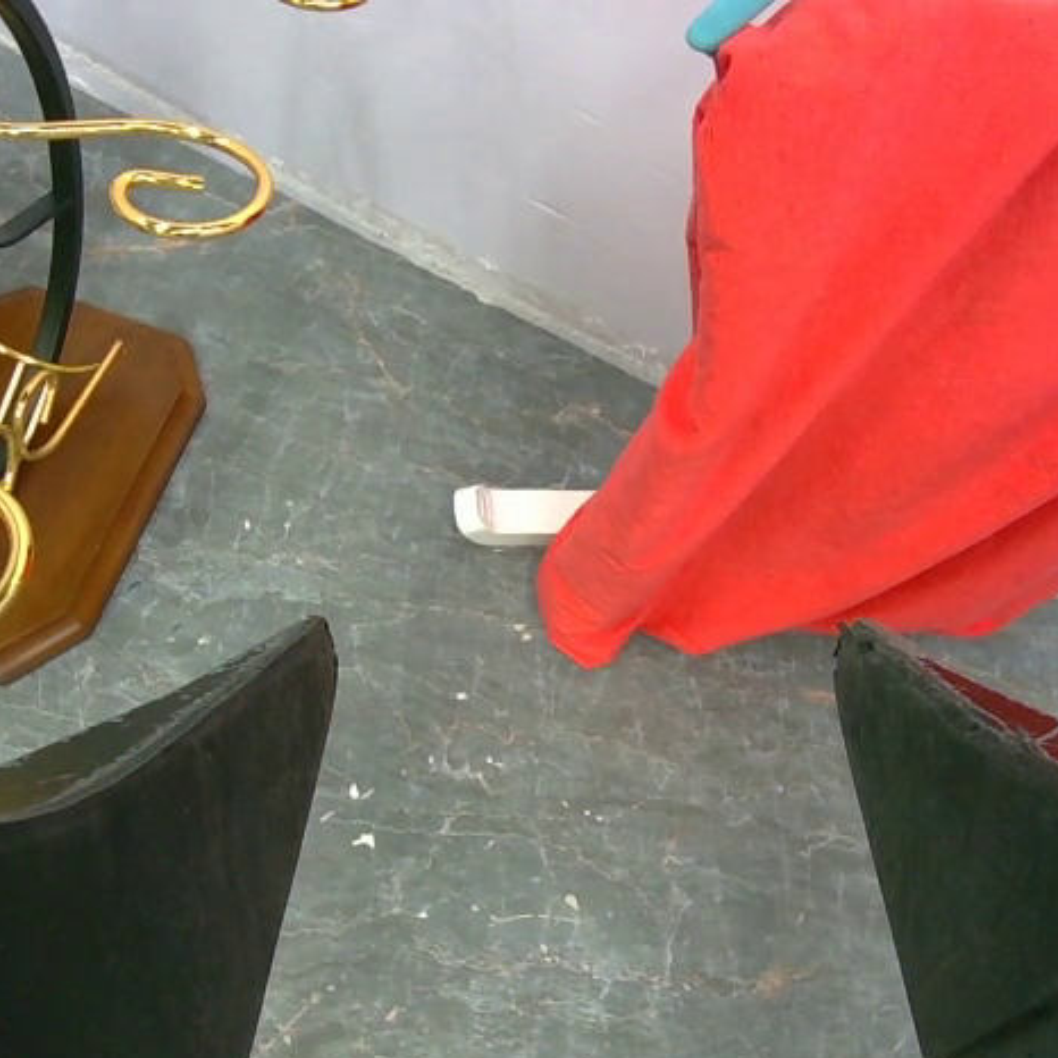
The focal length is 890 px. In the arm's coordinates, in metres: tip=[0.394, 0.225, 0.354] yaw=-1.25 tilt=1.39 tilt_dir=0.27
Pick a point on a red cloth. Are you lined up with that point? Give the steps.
Red cloth: pixel (956, 341)
Where the gripper would land if lowered straight down: (376, 892)
Offset right in the picture: about 0.158 m
Offset up in the picture: about 0.158 m
Picture right, in the arm's axes = (cos(yaw), sin(yaw)) = (cos(-1.25), sin(-1.25)) = (0.315, -0.949)
Picture up, in the arm's axes = (-sin(yaw), cos(yaw)) = (0.949, 0.315)
Move = offset right * picture right + offset up * picture up = 0.158 * (0.315, -0.949) + 0.158 * (0.949, 0.315) = (0.200, -0.100) m
Target = tip + move = (0.394, 0.225) + (0.200, -0.100) = (0.594, 0.125) m
Length of the move = sqrt(0.200^2 + (-0.100)^2) = 0.224 m
Lined up (within 0.02 m)? 0.224 >= 0.02, so no
